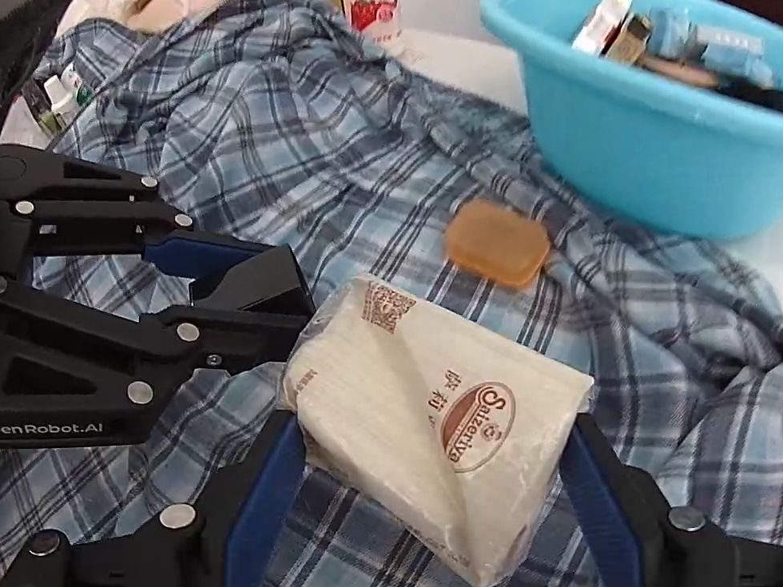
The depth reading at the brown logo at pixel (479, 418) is 10.8 cm.
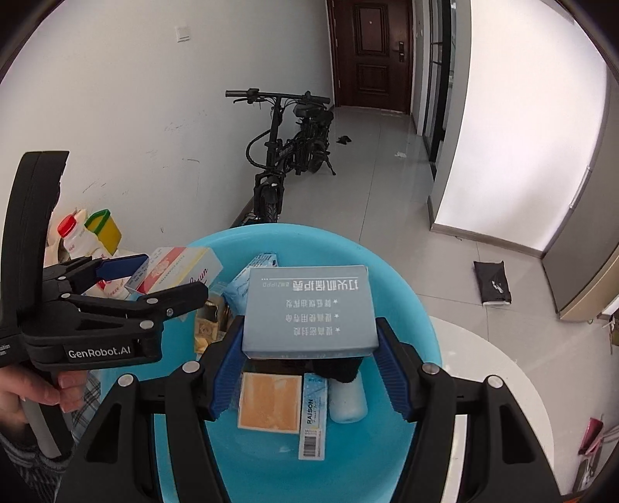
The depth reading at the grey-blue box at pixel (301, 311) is 10.8 cm.
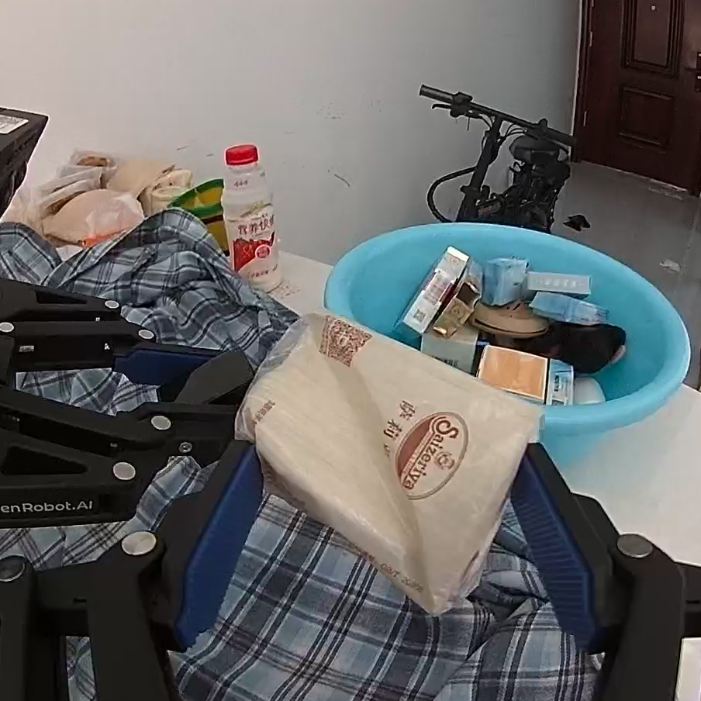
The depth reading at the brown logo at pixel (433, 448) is 10.8 cm.
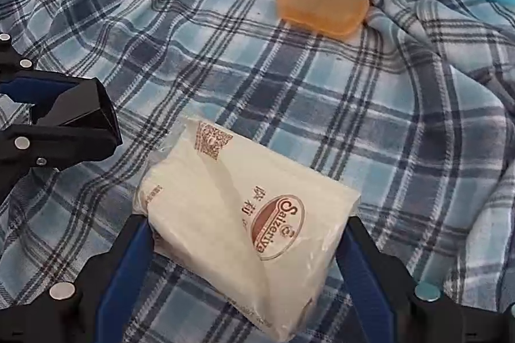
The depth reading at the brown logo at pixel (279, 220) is 10.8 cm.
